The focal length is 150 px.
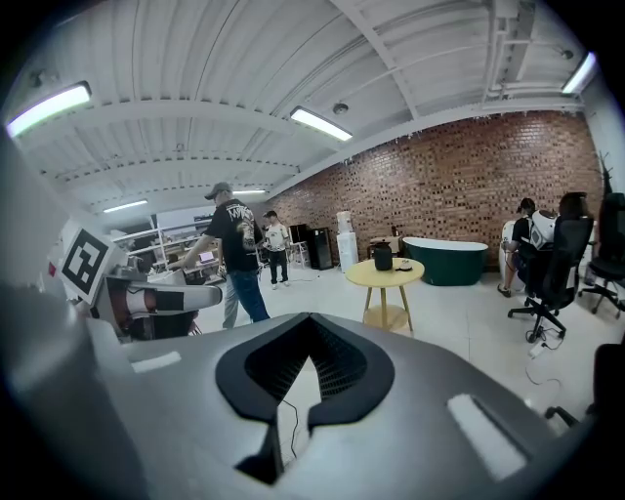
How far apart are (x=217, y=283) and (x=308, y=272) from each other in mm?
2723

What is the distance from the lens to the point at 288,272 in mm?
3885

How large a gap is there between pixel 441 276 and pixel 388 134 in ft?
8.330

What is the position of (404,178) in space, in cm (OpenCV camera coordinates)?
(159.5, -120.4, 217.3)

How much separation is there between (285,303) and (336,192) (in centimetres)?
258.6

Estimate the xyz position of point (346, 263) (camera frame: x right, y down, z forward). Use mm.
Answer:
(698, 321, 3007)

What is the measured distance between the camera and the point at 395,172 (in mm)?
2253

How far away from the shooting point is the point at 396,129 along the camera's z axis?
77.56 inches

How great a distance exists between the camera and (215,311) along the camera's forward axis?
229.9 cm

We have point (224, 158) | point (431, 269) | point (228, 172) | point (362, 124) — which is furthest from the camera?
point (228, 172)

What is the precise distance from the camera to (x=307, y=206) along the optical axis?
13.301 feet

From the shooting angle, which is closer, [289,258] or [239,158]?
[239,158]

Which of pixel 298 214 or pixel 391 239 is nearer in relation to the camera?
pixel 391 239

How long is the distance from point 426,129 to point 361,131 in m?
1.231

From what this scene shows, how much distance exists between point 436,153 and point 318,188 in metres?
2.635

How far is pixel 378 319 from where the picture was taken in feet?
3.628

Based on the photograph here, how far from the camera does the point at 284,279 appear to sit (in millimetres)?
3097

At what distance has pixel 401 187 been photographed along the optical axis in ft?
7.395

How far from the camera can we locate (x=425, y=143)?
5.738ft

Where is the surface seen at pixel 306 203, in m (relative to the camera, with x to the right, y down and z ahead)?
(-0.181, -1.248, 4.063)

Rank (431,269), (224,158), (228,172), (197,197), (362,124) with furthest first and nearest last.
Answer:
1. (197,197)
2. (228,172)
3. (224,158)
4. (362,124)
5. (431,269)

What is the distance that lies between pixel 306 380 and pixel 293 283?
216.2 cm

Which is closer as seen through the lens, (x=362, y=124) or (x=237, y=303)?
(x=237, y=303)
